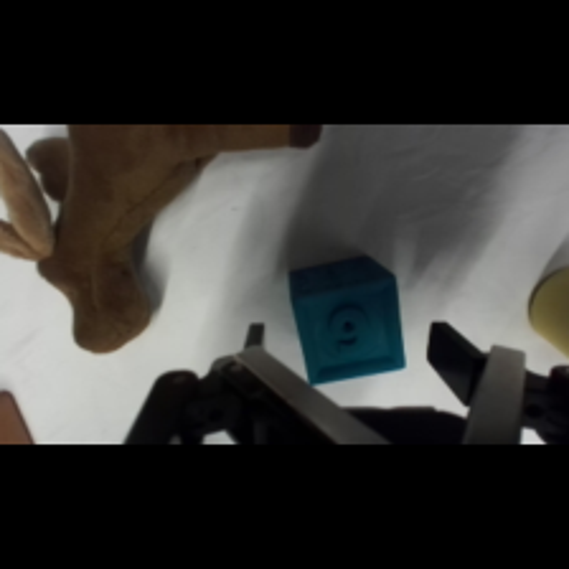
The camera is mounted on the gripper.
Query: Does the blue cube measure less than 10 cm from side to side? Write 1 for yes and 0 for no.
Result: 1
